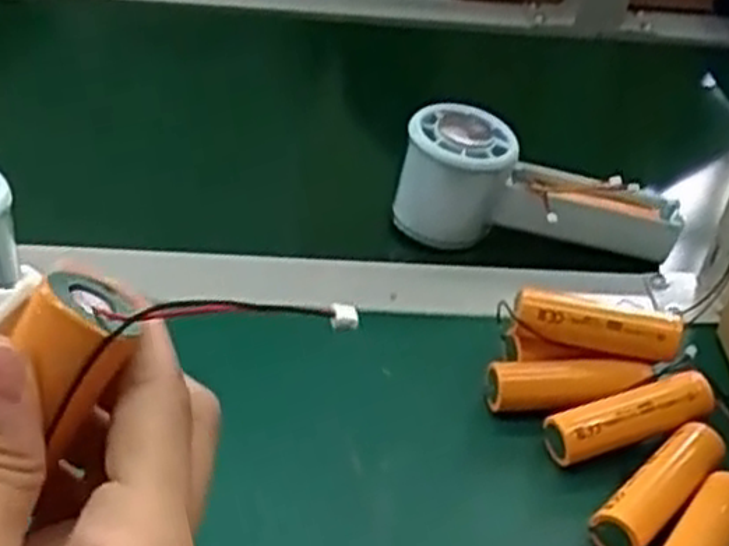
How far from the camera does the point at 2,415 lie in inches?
6.93

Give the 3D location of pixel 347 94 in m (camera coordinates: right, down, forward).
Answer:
(-0.016, -0.160, 0.906)

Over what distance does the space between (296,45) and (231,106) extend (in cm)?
10.0

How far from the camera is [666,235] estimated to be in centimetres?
53.4

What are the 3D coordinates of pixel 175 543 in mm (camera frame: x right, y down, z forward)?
(-33, 47, 171)

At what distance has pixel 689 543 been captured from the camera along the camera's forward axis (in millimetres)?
378

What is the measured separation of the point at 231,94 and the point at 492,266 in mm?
424

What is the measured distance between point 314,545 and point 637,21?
54.2 cm

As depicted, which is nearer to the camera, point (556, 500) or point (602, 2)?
point (556, 500)

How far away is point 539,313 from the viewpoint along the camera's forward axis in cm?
43.5

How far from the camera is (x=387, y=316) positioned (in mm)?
492

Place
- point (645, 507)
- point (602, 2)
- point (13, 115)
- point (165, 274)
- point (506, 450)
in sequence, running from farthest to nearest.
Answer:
point (13, 115)
point (602, 2)
point (165, 274)
point (506, 450)
point (645, 507)

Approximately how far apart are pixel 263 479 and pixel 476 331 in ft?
0.444

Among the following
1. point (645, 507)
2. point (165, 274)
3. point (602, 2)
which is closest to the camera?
point (645, 507)

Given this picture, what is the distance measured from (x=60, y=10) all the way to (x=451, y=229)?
383mm

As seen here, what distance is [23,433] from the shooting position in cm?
17.6

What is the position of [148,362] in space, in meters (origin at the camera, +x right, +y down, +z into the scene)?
(-0.042, 0.017, 0.192)

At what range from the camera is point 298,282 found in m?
0.508

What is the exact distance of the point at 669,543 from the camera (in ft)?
1.234

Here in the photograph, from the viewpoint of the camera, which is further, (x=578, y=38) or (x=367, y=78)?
(x=367, y=78)

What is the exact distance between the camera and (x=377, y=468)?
1.369ft

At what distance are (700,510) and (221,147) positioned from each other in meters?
0.644
